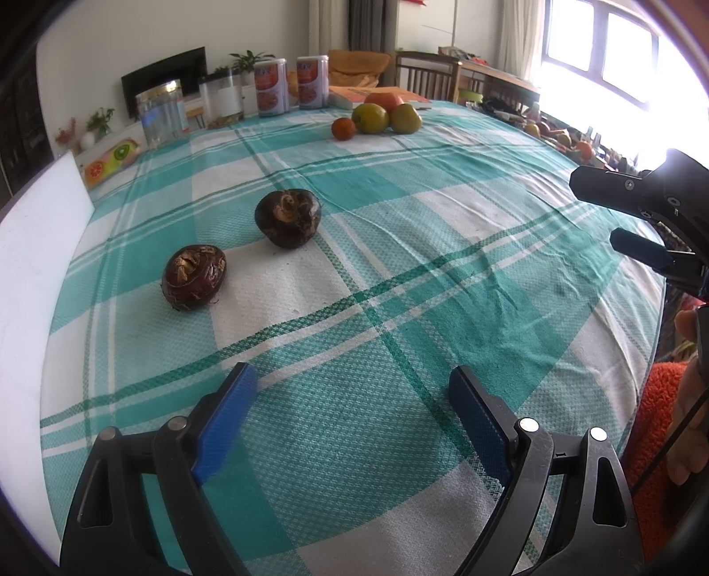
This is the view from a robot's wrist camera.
Is the small orange fruit located at (343,129) or is the green checked tablecloth located at (399,275) the farther one from the camera?
[A] the green checked tablecloth
[B] the small orange fruit
B
Is distance camera to the spot at (215,149) smaller than 130 mm?
[A] Yes
[B] No
B
Is the spot at (372,231) or the spot at (327,462) the nearer one?
[A] the spot at (327,462)
[B] the spot at (372,231)
A
For this image, determine the depth of the spot at (193,274).
[A] 132 mm
[B] 233 mm
[C] 75 mm
A
If I'm looking through this camera, how far away is the spot at (141,180)?
[A] 275 mm
[B] 74 mm
[C] 143 mm
[D] 38 mm
A
Is the spot at (547,406) or the spot at (412,199) the nearer one?
[A] the spot at (412,199)
[B] the spot at (547,406)
B
